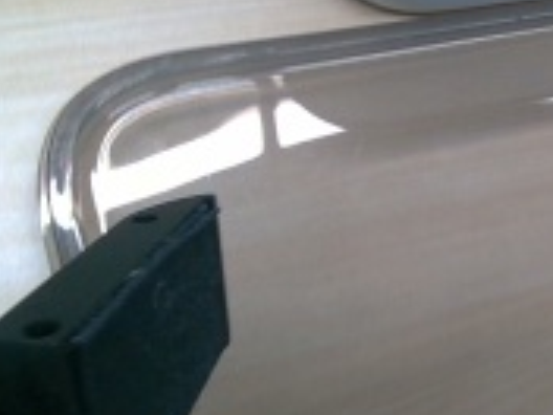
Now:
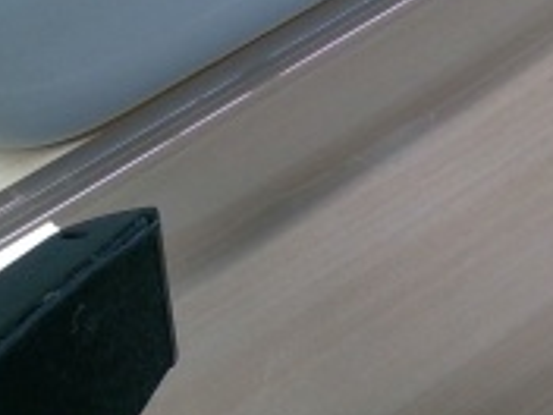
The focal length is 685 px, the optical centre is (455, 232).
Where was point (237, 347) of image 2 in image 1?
[495, 190]
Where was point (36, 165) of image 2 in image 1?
[371, 20]
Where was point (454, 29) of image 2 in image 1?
out of view
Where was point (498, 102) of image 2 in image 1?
out of view
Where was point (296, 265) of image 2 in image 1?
[542, 153]
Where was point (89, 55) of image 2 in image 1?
out of view
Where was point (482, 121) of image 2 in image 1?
out of view
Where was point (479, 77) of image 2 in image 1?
out of view
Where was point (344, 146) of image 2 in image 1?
out of view
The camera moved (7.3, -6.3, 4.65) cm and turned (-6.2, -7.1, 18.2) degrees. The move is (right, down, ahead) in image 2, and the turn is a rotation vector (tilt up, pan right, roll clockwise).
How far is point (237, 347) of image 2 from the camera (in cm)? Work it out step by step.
Same point in image 1: (495, 190)
Lens distortion: small
Corrected for the turn = (495, 190) rotated by (6.2, 7.1, -18.2) degrees = (553, 90)
Parallax in x = 553 - 237 = 316 px
Pixels from centre = 553 - 455 = 98 px
Depth = (focal length * move right - pixels from centre * move ahead) / parallax = (685 * 7.3 - 98 * 4.65) / 316 = (5000.5 - 455.7) / 316 = 4544.8 / 316 = 14.4 cm
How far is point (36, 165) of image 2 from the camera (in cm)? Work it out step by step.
Same point in image 1: (371, 20)
Lens distortion: small
Corrected for the turn = (371, 20) rotated by (6.2, 7.1, -18.2) degrees = (378, -35)
Parallax in x = 378 - 36 = 342 px
Pixels from centre = 378 - 455 = -77 px
Depth = (focal length * move right - pixels from centre * move ahead) / parallax = (685 * 7.3 - (-77) * 4.65) / 342 = (5000.5 - (-358.05)) / 342 = 5358.55 / 342 = 15.7 cm
